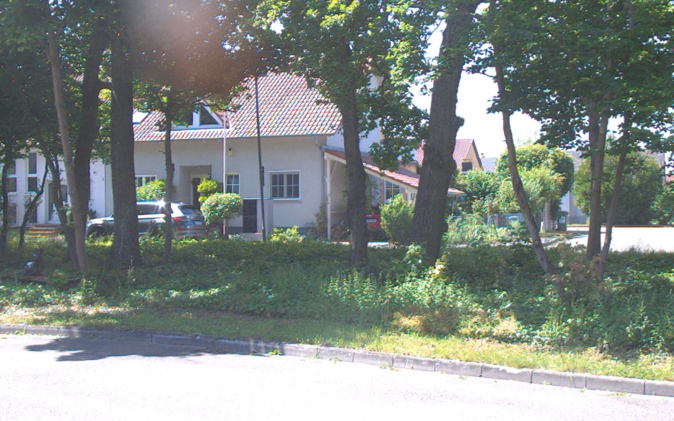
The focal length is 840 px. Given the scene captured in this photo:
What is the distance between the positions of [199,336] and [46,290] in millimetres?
4617

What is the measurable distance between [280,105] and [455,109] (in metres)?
22.1

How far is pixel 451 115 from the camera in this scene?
50.7 feet

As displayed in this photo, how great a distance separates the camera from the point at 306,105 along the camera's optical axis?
36.4 m

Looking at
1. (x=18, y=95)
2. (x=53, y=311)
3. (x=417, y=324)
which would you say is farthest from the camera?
(x=18, y=95)

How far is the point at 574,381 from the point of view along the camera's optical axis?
7.62 meters

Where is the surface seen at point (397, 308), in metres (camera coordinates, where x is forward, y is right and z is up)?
(10.46, 0.75, -1.16)

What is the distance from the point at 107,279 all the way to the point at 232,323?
435 cm

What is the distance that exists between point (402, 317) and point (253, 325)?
2059mm

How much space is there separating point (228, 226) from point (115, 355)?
24295 millimetres

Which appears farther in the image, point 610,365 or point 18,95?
point 18,95

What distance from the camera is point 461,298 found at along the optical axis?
435 inches

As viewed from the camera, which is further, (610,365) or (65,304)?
(65,304)

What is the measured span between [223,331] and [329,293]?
2176mm

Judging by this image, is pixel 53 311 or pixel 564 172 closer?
pixel 53 311

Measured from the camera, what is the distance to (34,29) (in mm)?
11680

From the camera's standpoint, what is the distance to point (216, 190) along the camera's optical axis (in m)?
35.9

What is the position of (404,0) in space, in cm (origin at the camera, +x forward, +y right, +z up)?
(1024, 83, 245)

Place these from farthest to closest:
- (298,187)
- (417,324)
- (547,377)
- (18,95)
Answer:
(298,187), (18,95), (417,324), (547,377)

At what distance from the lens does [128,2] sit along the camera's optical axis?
1247 centimetres

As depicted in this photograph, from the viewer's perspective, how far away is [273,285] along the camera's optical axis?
543 inches

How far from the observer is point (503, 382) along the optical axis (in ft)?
25.5

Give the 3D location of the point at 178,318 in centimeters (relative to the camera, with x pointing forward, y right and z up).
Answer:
(1165, -219, -143)
